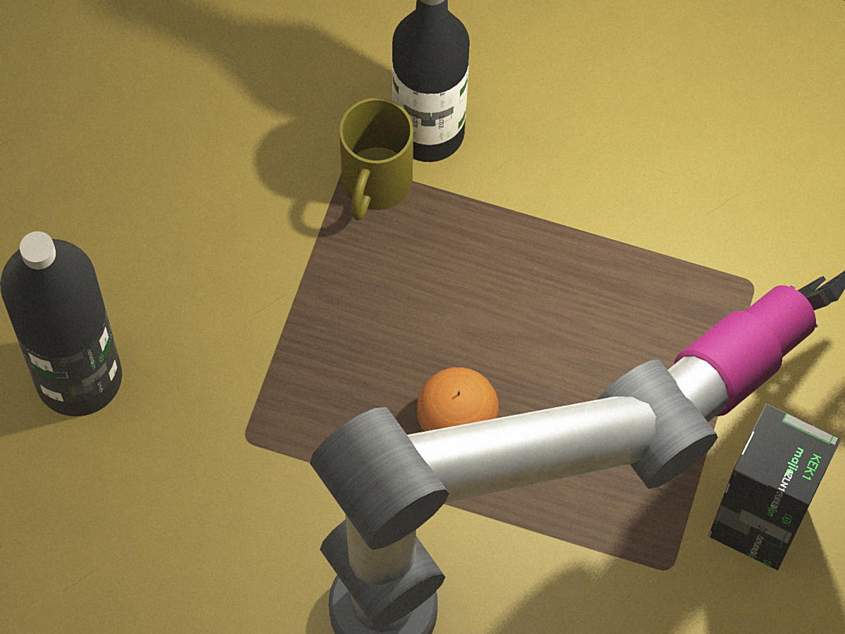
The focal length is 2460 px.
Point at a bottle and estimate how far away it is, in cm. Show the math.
Location: (61, 325)
Opposite edges: (16, 335), (105, 310)
Size in the image = √((105 - 16)² + (335 - 310)²) = 92 px
Actual size ≈ 8.6 cm
Depth = focal length × actual size / size in the image = 2460 × 8.6 / 92 = 230.0 cm
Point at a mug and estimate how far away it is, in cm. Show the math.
Location: (376, 155)
Opposite edges: (340, 160), (411, 157)
Size in the image = √((411 - 340)² + (160 - 157)²) = 71 px
Actual size ≈ 7.2 cm
Depth = focal length × actual size / size in the image = 2460 × 7.2 / 71 = 249.5 cm
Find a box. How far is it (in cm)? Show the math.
Location: (772, 486)
Opposite edges: (733, 468), (809, 504)
Size in the image = √((809 - 733)² + (504 - 468)²) = 84 px
Actual size ≈ 7.5 cm
Depth = focal length × actual size / size in the image = 2460 × 7.5 / 84 = 219.6 cm
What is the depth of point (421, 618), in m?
2.344
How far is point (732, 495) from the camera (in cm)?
228.8
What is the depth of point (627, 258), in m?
2.530
